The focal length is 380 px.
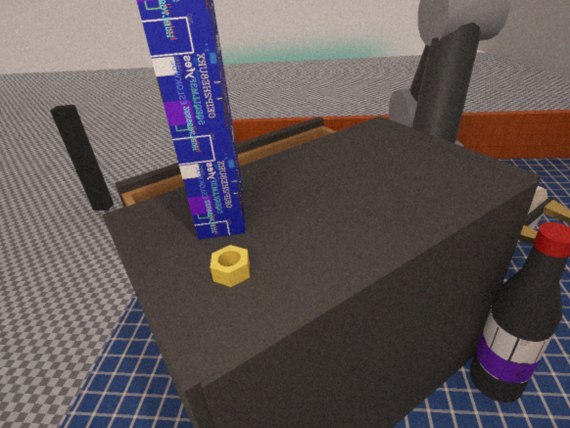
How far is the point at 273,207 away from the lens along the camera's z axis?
341 mm

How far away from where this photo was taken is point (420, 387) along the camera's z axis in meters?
0.424

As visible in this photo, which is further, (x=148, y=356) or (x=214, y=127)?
(x=148, y=356)

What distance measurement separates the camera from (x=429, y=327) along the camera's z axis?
35.6 centimetres

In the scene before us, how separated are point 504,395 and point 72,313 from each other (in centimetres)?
155.9

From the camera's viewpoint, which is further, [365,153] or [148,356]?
[148,356]

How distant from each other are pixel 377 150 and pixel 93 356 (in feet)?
4.422

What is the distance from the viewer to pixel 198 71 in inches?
9.25

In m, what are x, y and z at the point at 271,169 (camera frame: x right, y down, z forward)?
(-0.014, -0.047, 0.398)

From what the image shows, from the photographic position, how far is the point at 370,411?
36.9 cm

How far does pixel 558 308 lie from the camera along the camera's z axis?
36.3 cm

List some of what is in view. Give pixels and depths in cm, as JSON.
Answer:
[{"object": "bottle", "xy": [523, 317], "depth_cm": 36.9}, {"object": "nut", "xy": [229, 259], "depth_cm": 27.9}]

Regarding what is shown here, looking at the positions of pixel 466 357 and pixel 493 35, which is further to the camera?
pixel 493 35

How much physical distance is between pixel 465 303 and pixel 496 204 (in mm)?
116

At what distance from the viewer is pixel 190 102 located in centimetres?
24.5

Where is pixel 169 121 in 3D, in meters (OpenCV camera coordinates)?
(-0.077, -0.062, 0.251)

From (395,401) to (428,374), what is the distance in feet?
0.173

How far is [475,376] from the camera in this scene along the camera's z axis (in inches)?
18.06
